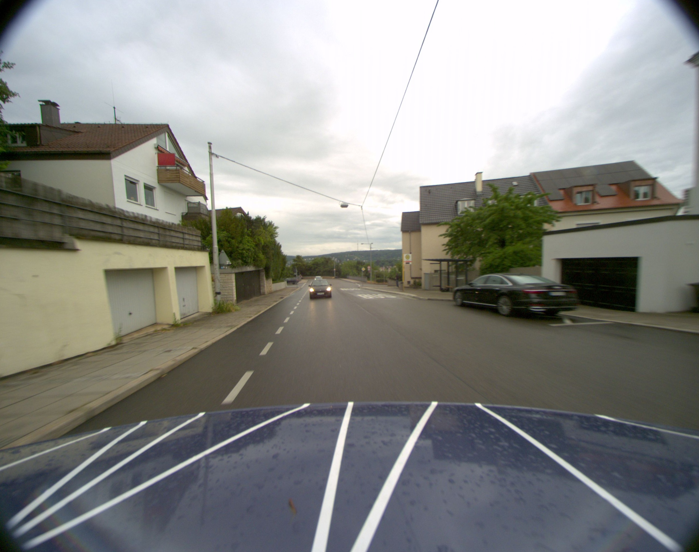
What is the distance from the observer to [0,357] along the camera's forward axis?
4081 mm

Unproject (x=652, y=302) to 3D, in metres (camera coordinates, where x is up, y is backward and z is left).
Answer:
(-0.86, -7.98, -9.86)

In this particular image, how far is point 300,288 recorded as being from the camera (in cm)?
3811

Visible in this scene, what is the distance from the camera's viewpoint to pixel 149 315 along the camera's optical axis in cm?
848

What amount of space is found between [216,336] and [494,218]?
16202 millimetres

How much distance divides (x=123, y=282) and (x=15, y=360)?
3503 mm

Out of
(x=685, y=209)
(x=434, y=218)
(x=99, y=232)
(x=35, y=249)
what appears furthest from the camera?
(x=434, y=218)

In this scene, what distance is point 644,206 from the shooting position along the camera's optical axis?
19806 mm

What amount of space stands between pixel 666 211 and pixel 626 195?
2848mm

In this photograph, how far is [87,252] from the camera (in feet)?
19.2

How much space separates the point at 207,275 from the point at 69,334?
7.53 metres

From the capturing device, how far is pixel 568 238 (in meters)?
10.6

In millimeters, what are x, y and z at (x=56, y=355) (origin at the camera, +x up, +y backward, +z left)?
(-1573, -4938, 5782)

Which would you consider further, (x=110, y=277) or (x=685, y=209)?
(x=685, y=209)

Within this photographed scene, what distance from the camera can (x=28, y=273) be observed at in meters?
4.61

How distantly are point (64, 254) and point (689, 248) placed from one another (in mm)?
16710

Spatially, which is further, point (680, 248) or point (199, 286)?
point (199, 286)

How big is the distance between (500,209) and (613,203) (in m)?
14.1

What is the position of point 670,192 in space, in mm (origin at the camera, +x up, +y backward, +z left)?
(6945, -20456, -26737)

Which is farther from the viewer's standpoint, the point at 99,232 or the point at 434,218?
the point at 434,218

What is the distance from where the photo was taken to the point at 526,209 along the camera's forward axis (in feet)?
51.5

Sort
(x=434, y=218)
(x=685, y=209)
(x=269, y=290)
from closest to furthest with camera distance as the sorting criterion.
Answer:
(x=685, y=209)
(x=434, y=218)
(x=269, y=290)

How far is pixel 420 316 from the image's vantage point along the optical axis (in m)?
9.23
